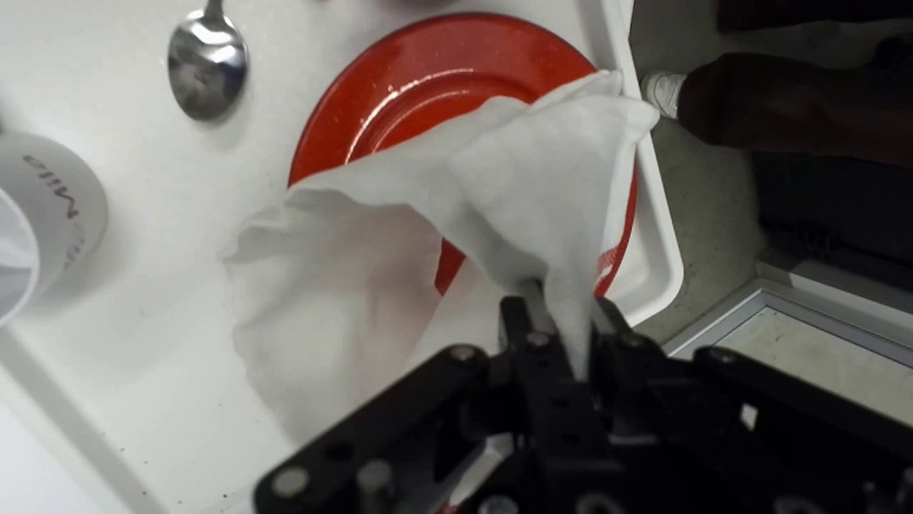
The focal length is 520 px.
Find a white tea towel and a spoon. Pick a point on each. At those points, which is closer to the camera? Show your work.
White tea towel: pixel (505, 183), depth ≈ 16.7 cm
Spoon: pixel (207, 48), depth ≈ 29.1 cm
Compare the depths: 16.7 < 29.1
Closer: white tea towel
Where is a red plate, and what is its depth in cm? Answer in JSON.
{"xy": [458, 59], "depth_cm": 33.8}
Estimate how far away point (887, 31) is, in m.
1.526
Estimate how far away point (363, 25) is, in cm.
32.7
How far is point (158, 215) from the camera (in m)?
0.325
